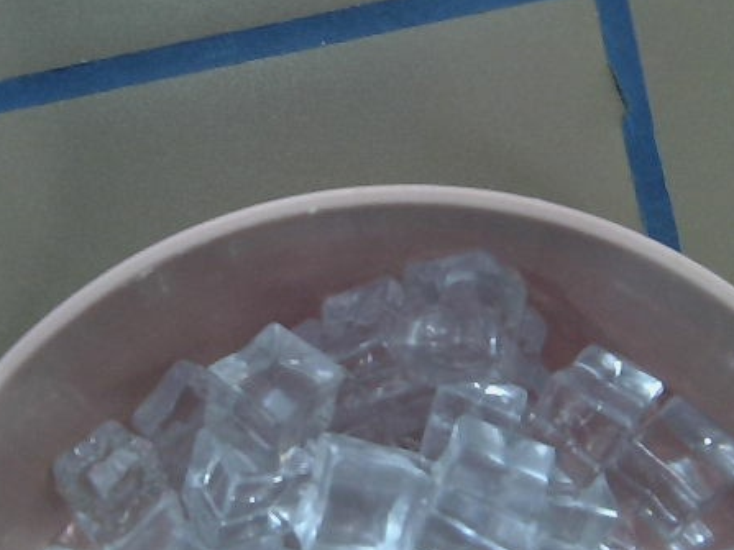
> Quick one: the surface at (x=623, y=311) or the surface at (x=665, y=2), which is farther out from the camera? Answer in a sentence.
Comparing how far the surface at (x=665, y=2) and the surface at (x=623, y=311) are from the camera, the farther is the surface at (x=665, y=2).
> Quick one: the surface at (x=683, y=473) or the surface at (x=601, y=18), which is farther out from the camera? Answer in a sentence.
Comparing how far the surface at (x=601, y=18) and the surface at (x=683, y=473) are from the camera, the farther is the surface at (x=601, y=18).
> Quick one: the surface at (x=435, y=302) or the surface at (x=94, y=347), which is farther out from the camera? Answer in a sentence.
Comparing how far the surface at (x=94, y=347) and the surface at (x=435, y=302) are from the camera, the farther is the surface at (x=435, y=302).
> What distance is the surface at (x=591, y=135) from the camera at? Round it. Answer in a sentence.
The surface at (x=591, y=135) has a depth from the camera of 24 centimeters.
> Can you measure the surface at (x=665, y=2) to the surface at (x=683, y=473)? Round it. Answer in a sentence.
The surface at (x=665, y=2) and the surface at (x=683, y=473) sit about 15 centimeters from each other.
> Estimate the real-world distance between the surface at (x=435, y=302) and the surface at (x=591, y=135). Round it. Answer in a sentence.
A straight line from the surface at (x=435, y=302) to the surface at (x=591, y=135) would be 10 centimeters long.
